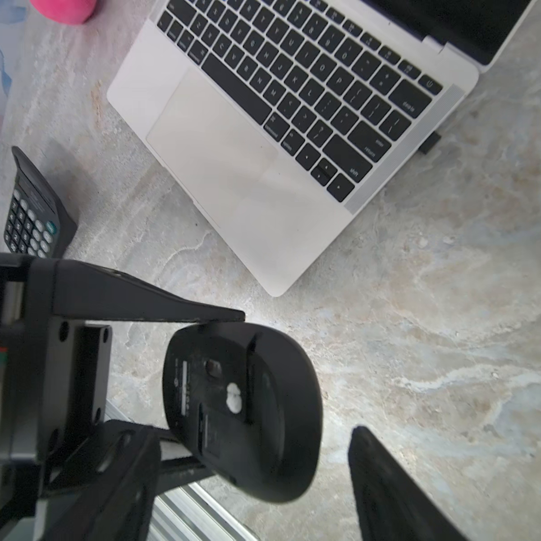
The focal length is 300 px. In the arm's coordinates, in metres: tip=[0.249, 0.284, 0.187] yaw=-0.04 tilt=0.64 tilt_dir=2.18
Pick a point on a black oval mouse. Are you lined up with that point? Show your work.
Black oval mouse: pixel (264, 421)
Going straight down, the gripper lands at: (266, 435)
Error right in the image ≈ -0.002 m
Error up in the image ≈ 0.003 m
Image right, in the arm's axes = (cos(yaw), sin(yaw)) = (cos(-0.04), sin(-0.04)) = (0.999, -0.040)
Image up, in the arm's axes = (-sin(yaw), cos(yaw)) = (0.040, 0.999)
Move = error right · image right + error up · image up = -0.002 · (0.999, -0.040) + 0.003 · (0.040, 0.999) = (-0.002, 0.003) m
Target = tip + move = (0.249, 0.284) + (-0.002, 0.003) = (0.247, 0.287) m
Distance to move = √((-0.002)² + 0.003²) = 0.004 m
Lined up (within 0.02 m)? 0.004 < 0.02, so yes
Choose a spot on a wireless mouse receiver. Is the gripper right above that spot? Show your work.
Wireless mouse receiver: pixel (429, 142)
Going straight down, the gripper lands at: (266, 435)
Error right in the image ≈ 0.062 m
Error up in the image ≈ 0.146 m
Image right, in the arm's axes = (cos(yaw), sin(yaw)) = (cos(-0.04), sin(-0.04)) = (0.999, -0.040)
Image up, in the arm's axes = (-sin(yaw), cos(yaw)) = (0.040, 0.999)
Move = error right · image right + error up · image up = 0.062 · (0.999, -0.040) + 0.146 · (0.040, 0.999) = (0.068, 0.143) m
Target = tip + move = (0.249, 0.284) + (0.068, 0.143) = (0.317, 0.427) m
Distance to move = √(0.068² + 0.143²) = 0.158 m
Lined up (within 0.02 m)? 0.158 ≥ 0.02, so no
